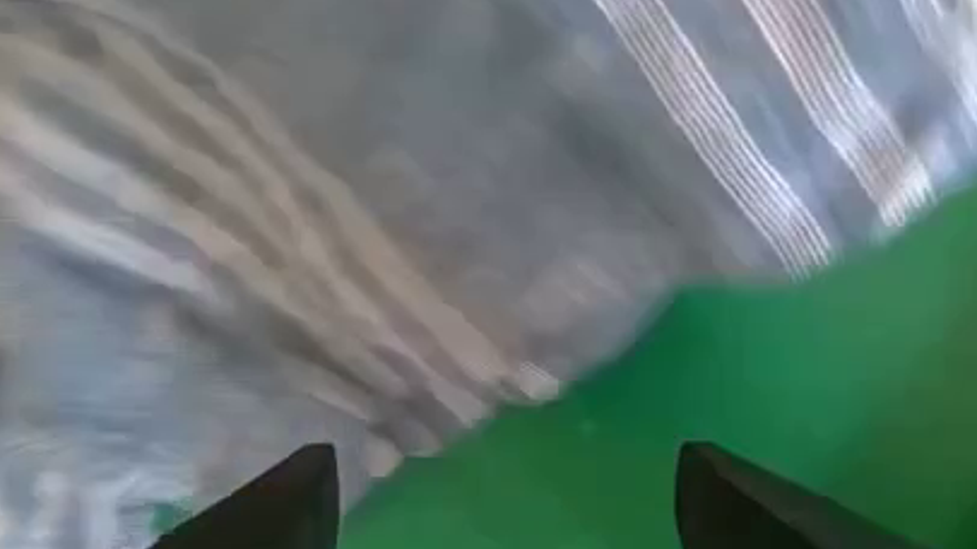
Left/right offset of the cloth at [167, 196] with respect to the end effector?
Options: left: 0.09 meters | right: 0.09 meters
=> left: 0.09 meters
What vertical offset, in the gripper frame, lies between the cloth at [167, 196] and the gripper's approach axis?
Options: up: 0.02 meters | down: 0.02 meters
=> up: 0.02 meters
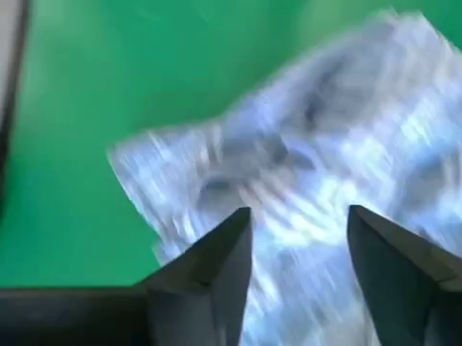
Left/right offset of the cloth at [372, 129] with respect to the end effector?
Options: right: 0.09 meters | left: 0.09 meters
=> right: 0.09 meters
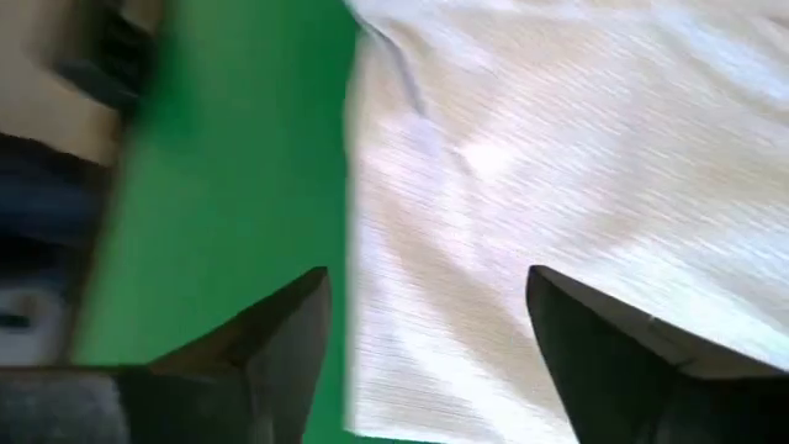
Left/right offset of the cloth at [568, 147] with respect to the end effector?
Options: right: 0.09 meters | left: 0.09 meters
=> right: 0.09 meters
